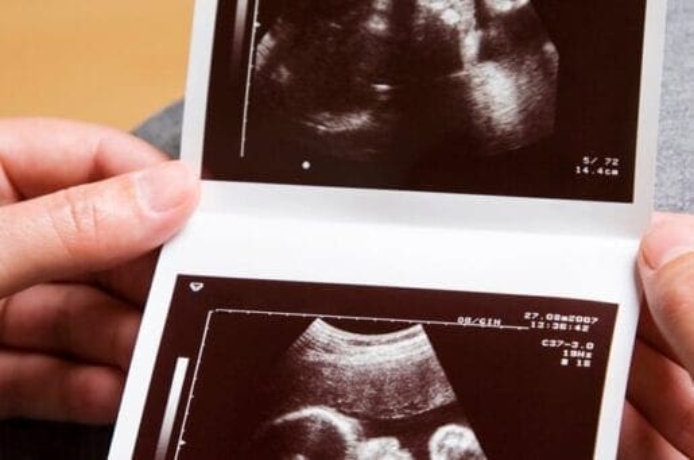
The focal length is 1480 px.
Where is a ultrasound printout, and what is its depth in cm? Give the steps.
Pixel: (373, 374)
Edge pixels: (155, 374), (604, 374)
Span in the image = 604 - 155 = 449 px
Real span ~ 9.8 cm
Distance = focal length * real span / span in the image = 1480 * 9.8 / 449 = 32.3 cm
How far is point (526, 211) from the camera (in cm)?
33.7
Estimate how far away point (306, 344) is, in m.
0.328
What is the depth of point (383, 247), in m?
0.337
